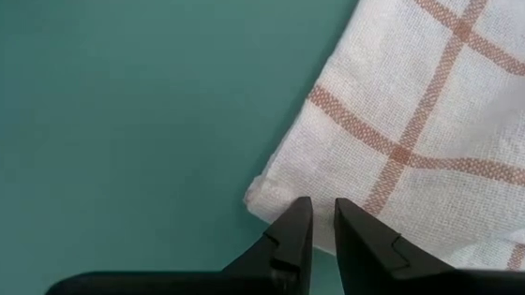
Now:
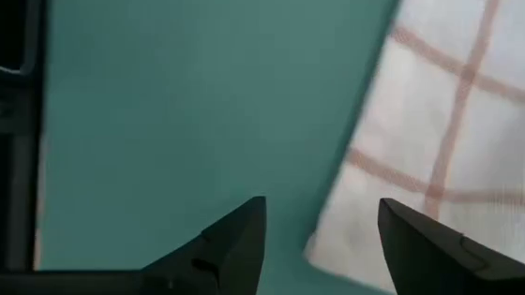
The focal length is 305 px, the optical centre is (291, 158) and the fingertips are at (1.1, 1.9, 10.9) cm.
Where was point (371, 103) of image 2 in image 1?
[348, 37]
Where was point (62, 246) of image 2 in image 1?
out of view
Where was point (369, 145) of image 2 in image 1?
[338, 86]
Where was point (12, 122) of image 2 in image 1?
out of view
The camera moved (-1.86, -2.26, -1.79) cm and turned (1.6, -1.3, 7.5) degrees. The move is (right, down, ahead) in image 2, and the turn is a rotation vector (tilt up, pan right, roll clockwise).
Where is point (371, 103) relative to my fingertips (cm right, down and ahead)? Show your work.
Same point in image 1: (348, 37)
Lens distortion: small
Without the rotation = (348, 37) rotated by (-1.6, 1.3, -7.5) degrees = (339, 40)
Parallax in y = 40 - 103 = -63 px
Pixels from centre = 40 - 158 = -118 px
Depth = (focal length * move down - pixels from centre * move ahead) / parallax = (305 * (-2.26) - (-118) * (-1.79)) / (-63) = (-689.3 - 211.22) / (-63) = -900.52 / (-63) = 14.3 cm
Right of the camera = (x - centre x) * depth / focal length = (371 - 291) * 14.3 / 305 = 3.8 cm
Down from the camera = (y - centre y) * depth / focal length = (103 - 158) * 14.3 / 305 = -2.6 cm
Offset = (right, down, depth) - fingertips = (3.8, -2.6, 14.3) - (1.1, 1.9, 10.9) = (2.7, -4.5, 3.4) cm
Is that point where the fingertips would close? no
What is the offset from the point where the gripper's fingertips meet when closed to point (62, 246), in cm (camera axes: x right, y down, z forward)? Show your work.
Same point in image 1: out of view, so can't triangulate
Estimated depth ~ 12.9 cm
Right of the camera ~ -9.9 cm
Down from the camera ~ 3.8 cm
Offset = (right, down, depth) - fingertips = (-9.9, 3.8, 12.9) - (1.1, 1.9, 10.9) = (-11.0, 1.9, 2.0) cm
Is that point where the fingertips would close? no
